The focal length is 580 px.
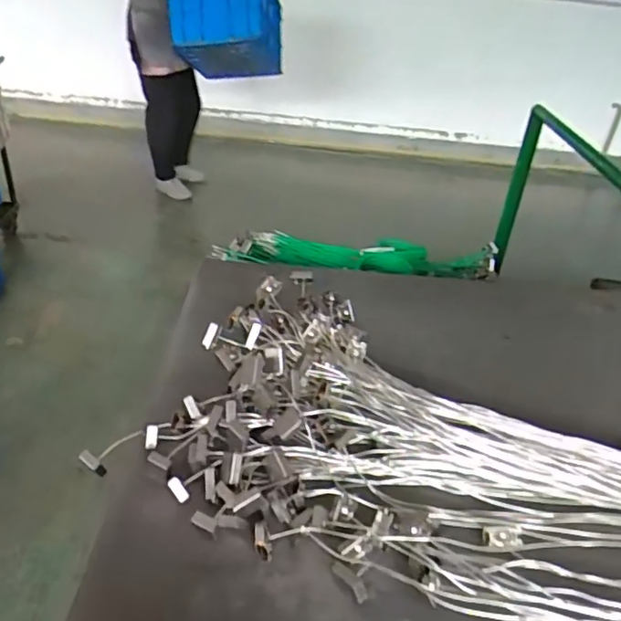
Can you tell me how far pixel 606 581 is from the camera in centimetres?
55.7

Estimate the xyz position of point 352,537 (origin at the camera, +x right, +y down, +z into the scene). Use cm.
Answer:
(4.2, 22.9, 58.4)

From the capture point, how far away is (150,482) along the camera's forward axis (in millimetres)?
647

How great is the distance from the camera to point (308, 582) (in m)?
0.579

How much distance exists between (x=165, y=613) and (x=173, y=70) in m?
2.549

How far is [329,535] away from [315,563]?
0.098 ft

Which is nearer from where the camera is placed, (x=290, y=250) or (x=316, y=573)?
(x=316, y=573)

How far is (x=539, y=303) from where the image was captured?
0.996 metres

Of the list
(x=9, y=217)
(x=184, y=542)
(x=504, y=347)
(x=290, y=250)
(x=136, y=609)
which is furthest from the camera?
(x=9, y=217)

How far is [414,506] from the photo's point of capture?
631 mm

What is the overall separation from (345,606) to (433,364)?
1.384 ft

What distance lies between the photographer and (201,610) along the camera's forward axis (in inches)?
21.89

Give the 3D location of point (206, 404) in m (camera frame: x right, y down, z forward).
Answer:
(-0.128, 0.115, 0.714)

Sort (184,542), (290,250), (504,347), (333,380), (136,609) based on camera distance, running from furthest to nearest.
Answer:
(290,250)
(504,347)
(333,380)
(184,542)
(136,609)

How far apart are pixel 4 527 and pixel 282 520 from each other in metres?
1.147

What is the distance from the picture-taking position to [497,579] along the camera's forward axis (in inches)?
21.47

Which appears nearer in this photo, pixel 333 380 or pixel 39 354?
pixel 333 380

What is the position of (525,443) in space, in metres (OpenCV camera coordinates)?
(0.257, 0.159, 0.691)

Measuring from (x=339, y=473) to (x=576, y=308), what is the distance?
1.943 feet

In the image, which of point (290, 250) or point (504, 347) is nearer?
point (504, 347)

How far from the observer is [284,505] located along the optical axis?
61.9cm

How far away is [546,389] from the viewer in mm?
952

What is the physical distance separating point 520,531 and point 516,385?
1.139 ft
